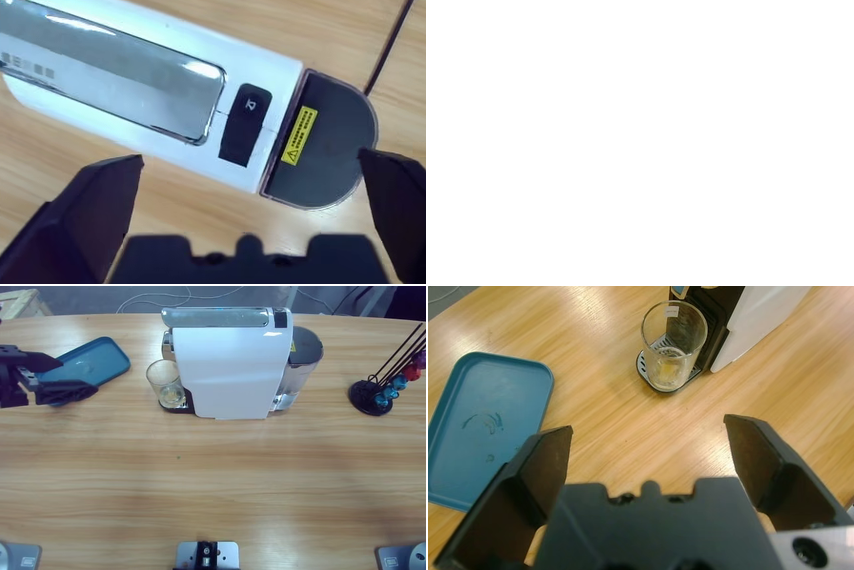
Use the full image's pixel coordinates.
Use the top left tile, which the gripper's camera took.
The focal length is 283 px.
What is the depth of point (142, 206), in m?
0.42
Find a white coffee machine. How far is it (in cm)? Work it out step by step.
Position in the image: (132, 82)
Opposite edges: (149, 154), (195, 25)
Size in the image = √((195 − 149)² + (154 − 25)²) = 137 px
Actual size ≈ 9.1 cm
Depth = focal length × actual size / size in the image = 283 × 9.1 / 137 = 18.8 cm
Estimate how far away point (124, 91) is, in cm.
17.5
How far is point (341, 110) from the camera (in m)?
0.21
